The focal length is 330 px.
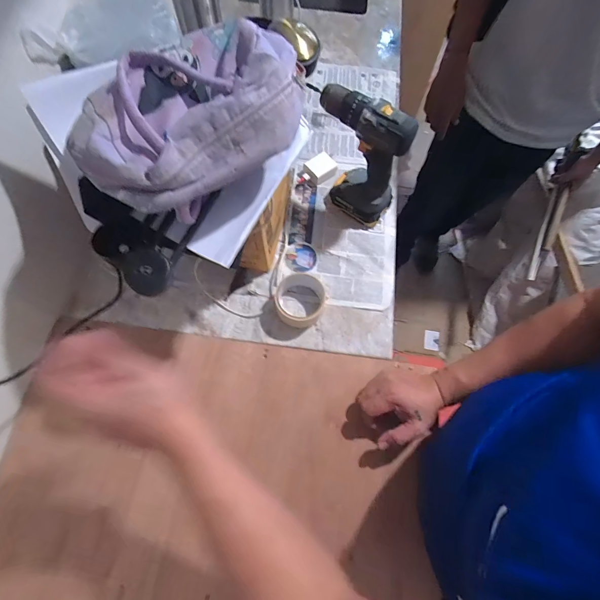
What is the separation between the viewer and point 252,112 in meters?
0.324

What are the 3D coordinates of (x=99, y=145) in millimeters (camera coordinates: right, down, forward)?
(-190, -147, 318)

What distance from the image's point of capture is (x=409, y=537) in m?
0.524

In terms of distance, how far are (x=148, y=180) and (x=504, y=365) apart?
1.595 ft

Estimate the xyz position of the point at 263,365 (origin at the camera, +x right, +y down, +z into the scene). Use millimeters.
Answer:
(-62, 111, 573)

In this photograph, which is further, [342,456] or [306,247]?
[306,247]

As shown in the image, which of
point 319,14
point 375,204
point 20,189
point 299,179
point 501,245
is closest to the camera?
point 20,189

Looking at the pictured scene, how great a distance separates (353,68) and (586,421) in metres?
0.869

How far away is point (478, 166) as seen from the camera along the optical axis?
0.990m

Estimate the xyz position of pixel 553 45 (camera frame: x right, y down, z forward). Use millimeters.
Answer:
(503, -506, 666)

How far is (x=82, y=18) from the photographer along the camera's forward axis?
51.4cm

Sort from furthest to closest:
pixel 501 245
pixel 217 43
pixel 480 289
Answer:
pixel 480 289 → pixel 501 245 → pixel 217 43

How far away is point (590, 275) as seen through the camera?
1085 millimetres

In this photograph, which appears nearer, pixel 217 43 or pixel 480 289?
pixel 217 43

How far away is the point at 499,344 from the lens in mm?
476

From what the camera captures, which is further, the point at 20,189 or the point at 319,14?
the point at 319,14

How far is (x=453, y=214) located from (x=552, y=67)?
1.973ft

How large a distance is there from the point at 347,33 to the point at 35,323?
96.5cm

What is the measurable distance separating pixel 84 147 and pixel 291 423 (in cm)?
45.3

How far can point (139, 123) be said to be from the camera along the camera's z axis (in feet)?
1.099

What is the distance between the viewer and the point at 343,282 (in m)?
0.628

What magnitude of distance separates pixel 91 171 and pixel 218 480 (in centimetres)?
32.7

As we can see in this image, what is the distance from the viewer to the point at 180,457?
0.321 metres
